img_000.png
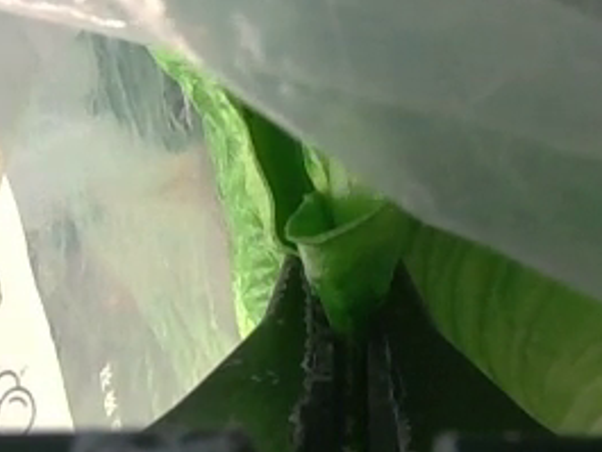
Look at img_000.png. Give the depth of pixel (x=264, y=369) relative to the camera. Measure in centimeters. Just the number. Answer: 9.4
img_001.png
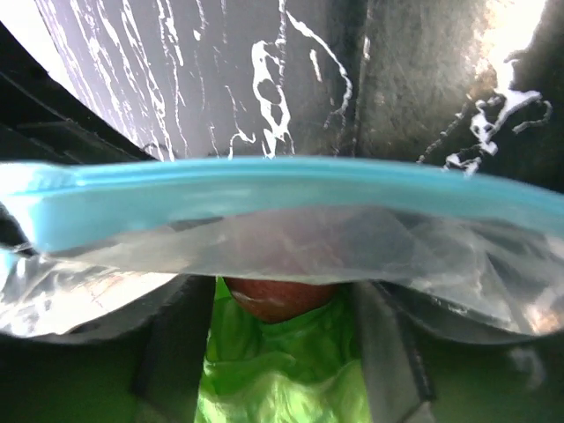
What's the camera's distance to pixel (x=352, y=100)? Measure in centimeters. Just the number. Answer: 12.3
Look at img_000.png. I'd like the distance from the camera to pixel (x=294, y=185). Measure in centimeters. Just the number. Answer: 12.9
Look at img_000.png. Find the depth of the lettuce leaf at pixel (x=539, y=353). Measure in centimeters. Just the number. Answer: 14.0
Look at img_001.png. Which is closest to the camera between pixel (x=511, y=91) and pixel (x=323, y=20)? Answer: pixel (x=511, y=91)
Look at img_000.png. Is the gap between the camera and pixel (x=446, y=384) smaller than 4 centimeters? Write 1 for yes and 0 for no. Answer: 0
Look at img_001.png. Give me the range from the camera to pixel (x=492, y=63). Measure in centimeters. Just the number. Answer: 8.3
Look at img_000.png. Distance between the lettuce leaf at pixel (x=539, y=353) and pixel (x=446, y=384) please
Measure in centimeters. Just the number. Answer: 5.6
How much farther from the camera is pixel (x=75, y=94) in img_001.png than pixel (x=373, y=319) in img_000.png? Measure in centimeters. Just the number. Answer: 47.4
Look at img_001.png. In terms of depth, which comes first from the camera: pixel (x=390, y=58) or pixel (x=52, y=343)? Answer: pixel (x=52, y=343)
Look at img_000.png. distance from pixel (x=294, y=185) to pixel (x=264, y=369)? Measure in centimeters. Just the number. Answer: 4.1
